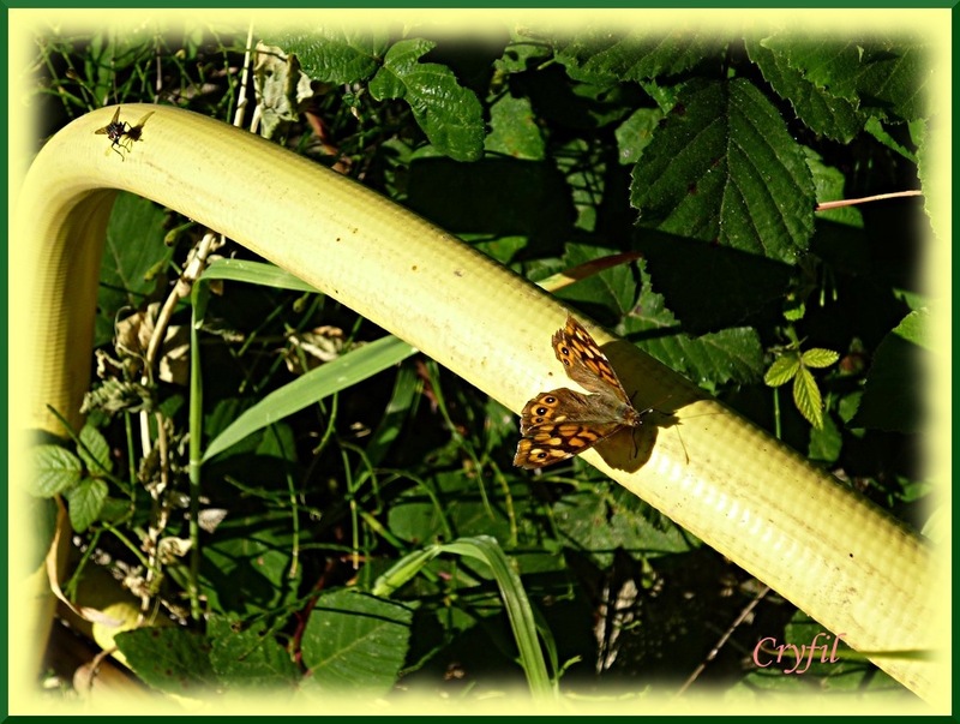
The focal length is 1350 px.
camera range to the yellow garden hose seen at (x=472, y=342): 336 millimetres
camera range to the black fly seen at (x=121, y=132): 388 millimetres
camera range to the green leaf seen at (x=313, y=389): 468 millimetres
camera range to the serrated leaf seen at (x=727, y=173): 432 millimetres
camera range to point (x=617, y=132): 492 millimetres
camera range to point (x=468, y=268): 343 millimetres
